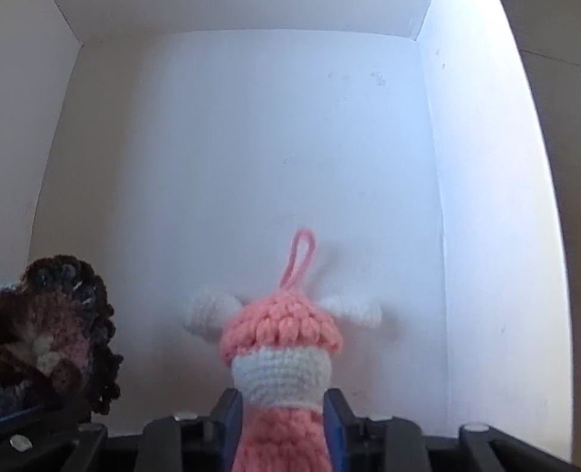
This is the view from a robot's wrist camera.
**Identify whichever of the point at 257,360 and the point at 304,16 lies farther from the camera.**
point at 304,16

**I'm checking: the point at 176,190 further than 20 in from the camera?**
No

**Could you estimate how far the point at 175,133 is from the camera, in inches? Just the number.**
10.2

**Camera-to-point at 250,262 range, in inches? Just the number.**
9.1

